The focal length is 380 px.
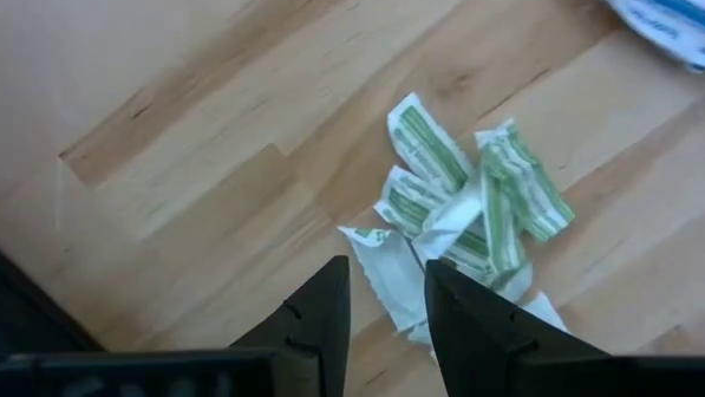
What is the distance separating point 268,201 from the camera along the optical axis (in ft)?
0.503

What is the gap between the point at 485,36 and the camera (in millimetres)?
144

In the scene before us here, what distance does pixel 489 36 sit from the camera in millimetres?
144

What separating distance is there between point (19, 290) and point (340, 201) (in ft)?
0.430

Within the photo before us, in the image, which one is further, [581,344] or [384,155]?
[384,155]

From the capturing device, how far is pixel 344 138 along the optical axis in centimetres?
15.0

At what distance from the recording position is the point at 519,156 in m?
0.152

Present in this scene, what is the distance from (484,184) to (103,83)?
14.8 centimetres

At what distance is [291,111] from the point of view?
0.147m

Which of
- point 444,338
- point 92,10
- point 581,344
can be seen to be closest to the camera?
point 581,344

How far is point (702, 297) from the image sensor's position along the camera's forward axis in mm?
172

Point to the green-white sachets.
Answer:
(471, 210)

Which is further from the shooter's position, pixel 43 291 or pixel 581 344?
pixel 43 291

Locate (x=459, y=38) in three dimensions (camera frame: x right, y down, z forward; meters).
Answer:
(0.040, -0.060, 0.144)

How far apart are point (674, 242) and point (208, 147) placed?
0.664ft

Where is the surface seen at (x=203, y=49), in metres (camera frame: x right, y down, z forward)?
(-0.054, -0.054, 0.141)

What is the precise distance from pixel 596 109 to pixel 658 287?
89mm

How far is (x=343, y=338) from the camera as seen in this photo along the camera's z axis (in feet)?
0.274
